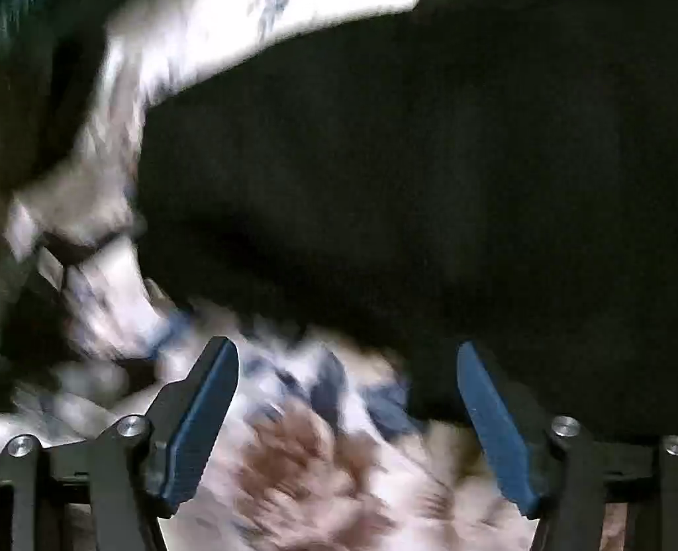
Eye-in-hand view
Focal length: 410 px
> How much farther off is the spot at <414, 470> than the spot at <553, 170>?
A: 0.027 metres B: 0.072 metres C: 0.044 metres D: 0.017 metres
B
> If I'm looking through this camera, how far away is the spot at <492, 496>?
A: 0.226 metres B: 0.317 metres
A
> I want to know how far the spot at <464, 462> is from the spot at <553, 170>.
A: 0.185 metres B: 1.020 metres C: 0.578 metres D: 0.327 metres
A
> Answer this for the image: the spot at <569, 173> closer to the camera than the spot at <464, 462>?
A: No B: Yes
B
